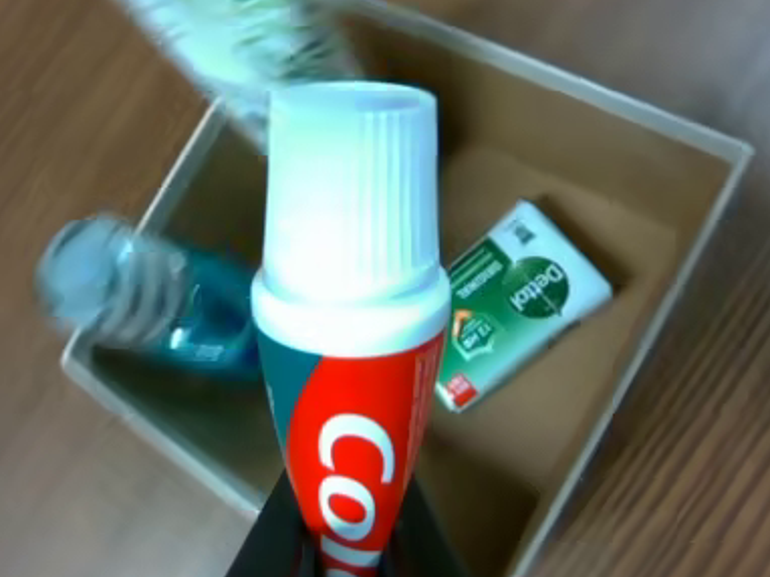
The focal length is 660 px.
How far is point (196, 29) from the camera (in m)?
0.18
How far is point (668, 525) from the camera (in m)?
0.28
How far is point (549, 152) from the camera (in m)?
0.29
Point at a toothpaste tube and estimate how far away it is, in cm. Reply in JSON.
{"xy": [351, 281], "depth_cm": 6.2}
